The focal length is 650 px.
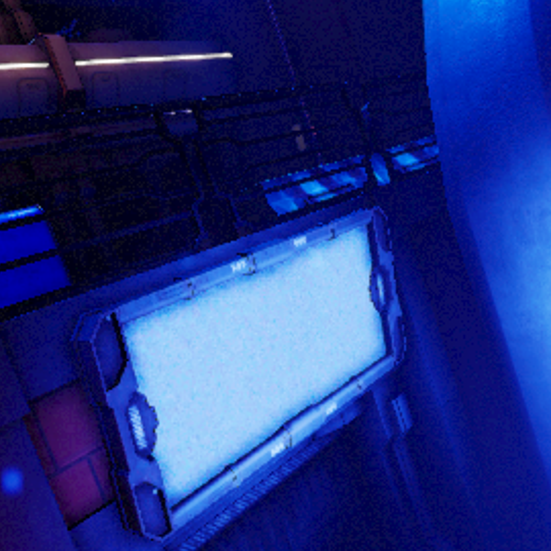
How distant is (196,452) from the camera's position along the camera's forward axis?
4504 mm

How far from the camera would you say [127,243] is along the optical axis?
12.9 meters

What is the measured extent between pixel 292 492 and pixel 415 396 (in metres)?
1.90

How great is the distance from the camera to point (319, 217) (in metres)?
6.51

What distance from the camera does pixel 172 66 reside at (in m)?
13.2

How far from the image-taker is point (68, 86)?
11.0 meters

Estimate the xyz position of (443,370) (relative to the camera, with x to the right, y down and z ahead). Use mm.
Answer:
(1855, 1134, 7698)

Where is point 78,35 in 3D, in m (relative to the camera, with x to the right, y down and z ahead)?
(-4.02, -4.69, 13.26)

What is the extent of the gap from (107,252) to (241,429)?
7753mm

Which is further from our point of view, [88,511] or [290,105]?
[290,105]

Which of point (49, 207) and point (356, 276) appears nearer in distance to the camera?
point (356, 276)

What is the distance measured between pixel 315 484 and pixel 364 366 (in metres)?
1.52

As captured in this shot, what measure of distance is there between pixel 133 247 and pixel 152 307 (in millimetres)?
9121

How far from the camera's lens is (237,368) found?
4.92m

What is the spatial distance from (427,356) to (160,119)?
13.0 ft

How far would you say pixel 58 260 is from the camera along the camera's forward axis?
5.16 m

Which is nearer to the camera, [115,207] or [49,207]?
[49,207]

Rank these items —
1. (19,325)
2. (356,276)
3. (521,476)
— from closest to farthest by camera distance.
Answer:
(19,325) < (356,276) < (521,476)

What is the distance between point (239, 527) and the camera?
5.95 meters

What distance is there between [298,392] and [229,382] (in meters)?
0.90

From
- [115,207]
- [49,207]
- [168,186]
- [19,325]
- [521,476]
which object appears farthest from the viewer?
[168,186]

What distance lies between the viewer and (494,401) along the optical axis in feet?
30.2

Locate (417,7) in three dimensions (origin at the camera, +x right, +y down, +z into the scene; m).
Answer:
(2.47, -4.83, 13.29)
